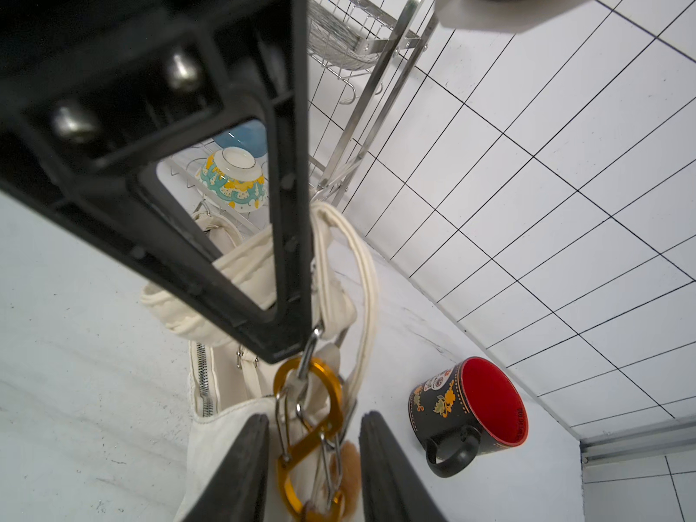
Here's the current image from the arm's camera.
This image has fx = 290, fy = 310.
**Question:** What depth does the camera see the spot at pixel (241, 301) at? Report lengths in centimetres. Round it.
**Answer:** 8

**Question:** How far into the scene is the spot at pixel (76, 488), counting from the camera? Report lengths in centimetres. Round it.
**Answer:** 23

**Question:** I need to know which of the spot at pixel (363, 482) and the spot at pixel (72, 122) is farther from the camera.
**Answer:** spot at pixel (363, 482)

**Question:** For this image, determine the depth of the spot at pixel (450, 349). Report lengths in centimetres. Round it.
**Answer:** 58

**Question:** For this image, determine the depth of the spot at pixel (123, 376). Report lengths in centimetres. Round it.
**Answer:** 30

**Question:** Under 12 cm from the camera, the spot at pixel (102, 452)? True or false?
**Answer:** false

